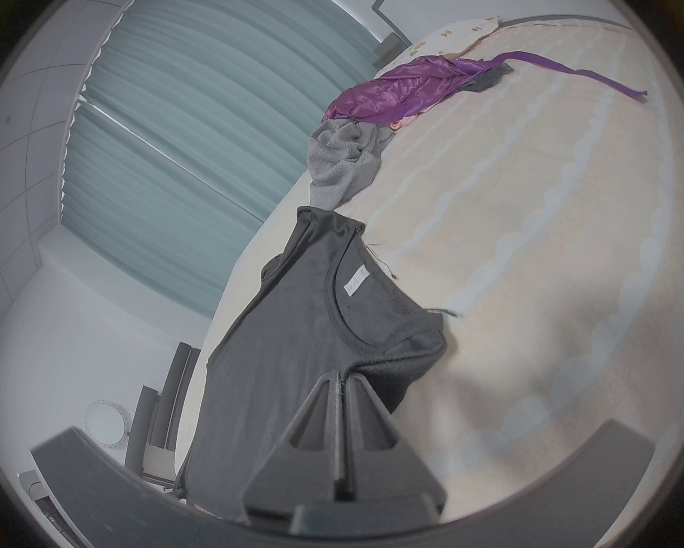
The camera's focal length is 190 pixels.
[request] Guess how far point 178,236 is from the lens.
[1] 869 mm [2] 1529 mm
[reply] 2
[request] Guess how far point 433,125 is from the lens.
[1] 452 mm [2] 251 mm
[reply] 2
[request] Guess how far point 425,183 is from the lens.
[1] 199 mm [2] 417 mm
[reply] 1
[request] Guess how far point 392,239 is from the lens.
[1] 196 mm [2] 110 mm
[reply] 1
